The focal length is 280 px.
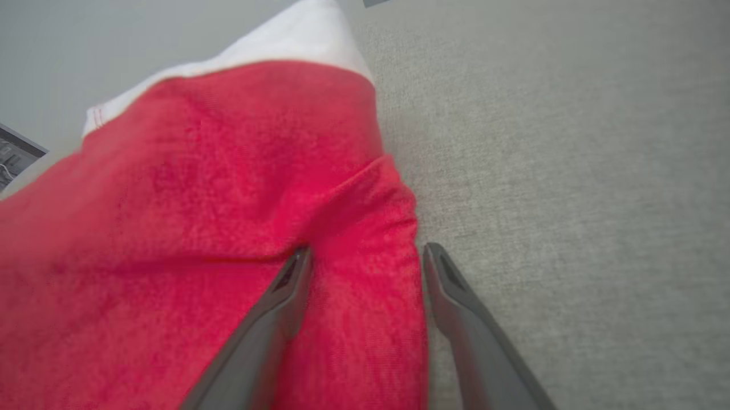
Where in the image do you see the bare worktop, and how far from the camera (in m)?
(571,171), 0.087 m

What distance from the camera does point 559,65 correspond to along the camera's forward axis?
108 millimetres

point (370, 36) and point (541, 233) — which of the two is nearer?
point (541, 233)

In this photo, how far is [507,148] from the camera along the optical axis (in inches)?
3.90

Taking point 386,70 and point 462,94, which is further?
point 386,70

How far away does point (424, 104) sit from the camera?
12.6 cm

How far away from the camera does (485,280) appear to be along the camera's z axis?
82 mm

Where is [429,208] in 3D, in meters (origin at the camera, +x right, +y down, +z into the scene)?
(0.023, -0.007, 0.100)

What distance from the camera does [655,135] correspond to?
8.2 centimetres

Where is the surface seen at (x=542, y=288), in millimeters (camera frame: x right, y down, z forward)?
(49, 17, 76)

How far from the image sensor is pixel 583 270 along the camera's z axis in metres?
0.07

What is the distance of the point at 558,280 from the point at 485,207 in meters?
0.03

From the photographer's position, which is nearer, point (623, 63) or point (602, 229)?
point (602, 229)

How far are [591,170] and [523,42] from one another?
0.07m

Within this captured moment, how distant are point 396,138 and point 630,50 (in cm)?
9.3

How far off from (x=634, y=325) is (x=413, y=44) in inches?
6.16

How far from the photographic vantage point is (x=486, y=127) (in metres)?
0.11

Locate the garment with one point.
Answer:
[200, 199]

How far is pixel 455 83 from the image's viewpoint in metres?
0.12
